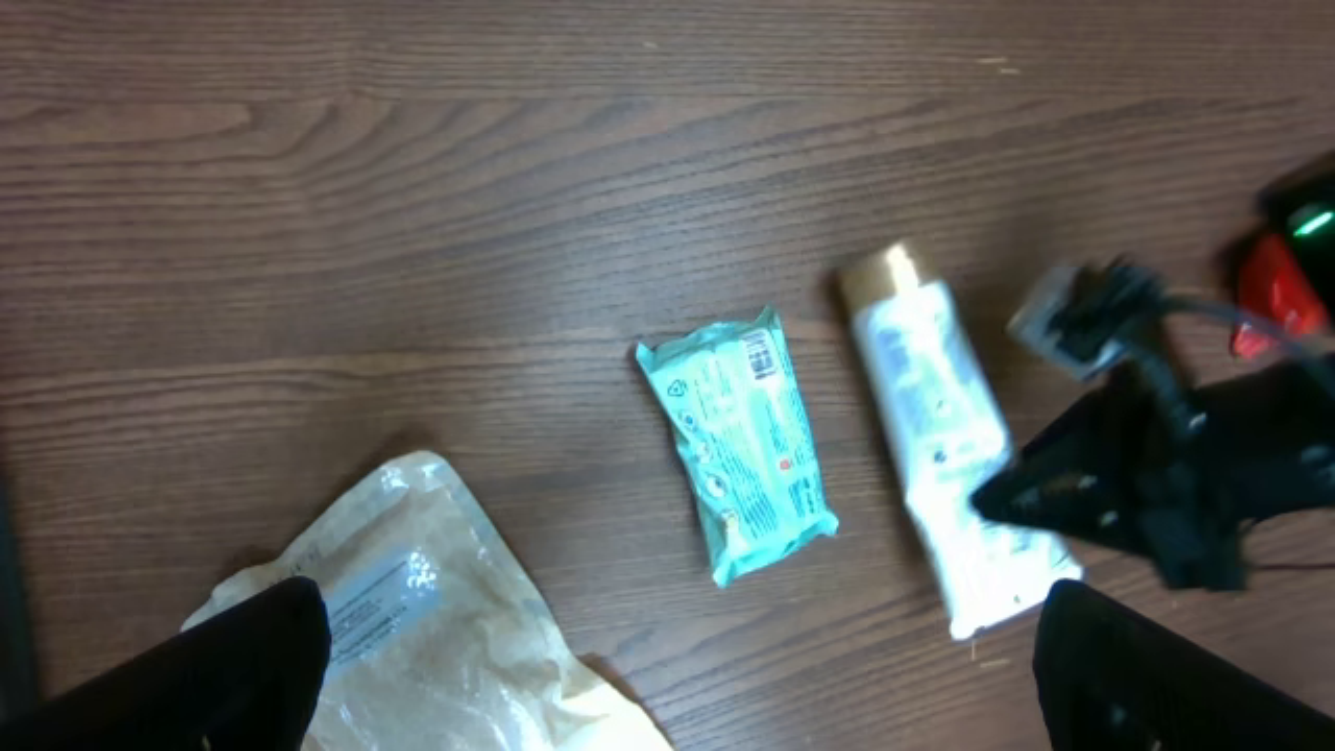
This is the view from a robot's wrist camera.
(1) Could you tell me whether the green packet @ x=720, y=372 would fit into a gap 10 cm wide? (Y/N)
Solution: Y
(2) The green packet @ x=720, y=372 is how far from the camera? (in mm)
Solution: 345 mm
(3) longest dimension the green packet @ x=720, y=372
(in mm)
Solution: 125 mm
